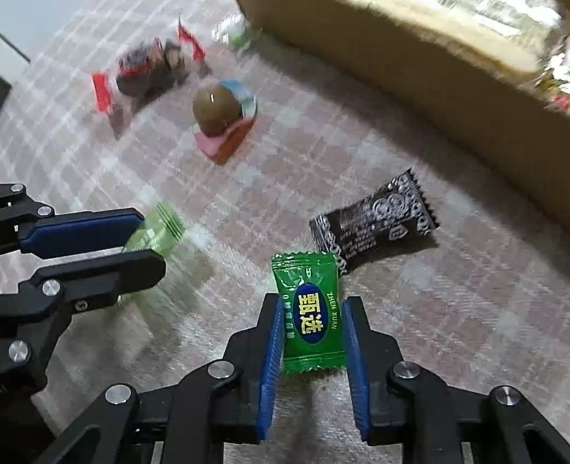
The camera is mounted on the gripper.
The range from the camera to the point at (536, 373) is 0.105 meters.
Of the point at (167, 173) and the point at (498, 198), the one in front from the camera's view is the point at (498, 198).
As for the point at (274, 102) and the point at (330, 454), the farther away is the point at (274, 102).
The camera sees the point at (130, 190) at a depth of 0.190 meters.
